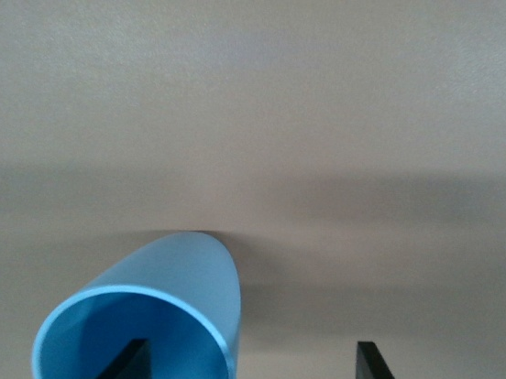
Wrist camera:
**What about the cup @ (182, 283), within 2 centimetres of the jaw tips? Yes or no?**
No.

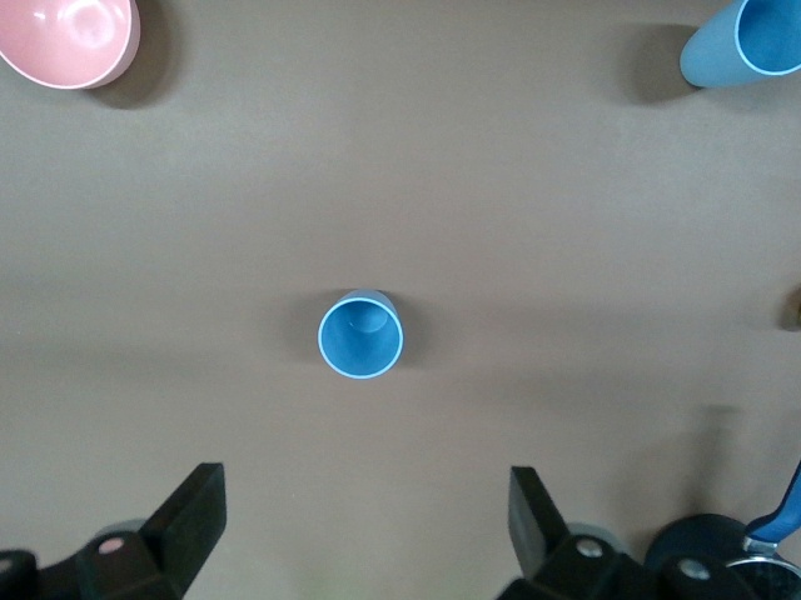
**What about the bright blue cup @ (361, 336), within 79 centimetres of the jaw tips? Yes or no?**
Yes.

